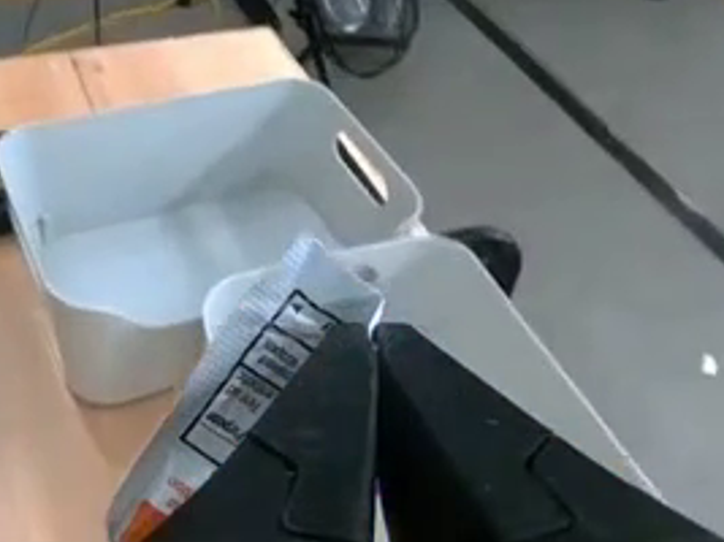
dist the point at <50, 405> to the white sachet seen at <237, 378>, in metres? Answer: About 0.349 m, straight-line.
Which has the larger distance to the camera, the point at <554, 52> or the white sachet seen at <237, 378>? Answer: That's the point at <554, 52>.
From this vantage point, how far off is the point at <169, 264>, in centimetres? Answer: About 50.2 cm.
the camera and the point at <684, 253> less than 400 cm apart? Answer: yes
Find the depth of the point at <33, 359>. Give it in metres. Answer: That's 0.442 m.
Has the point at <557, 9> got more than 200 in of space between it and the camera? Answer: no
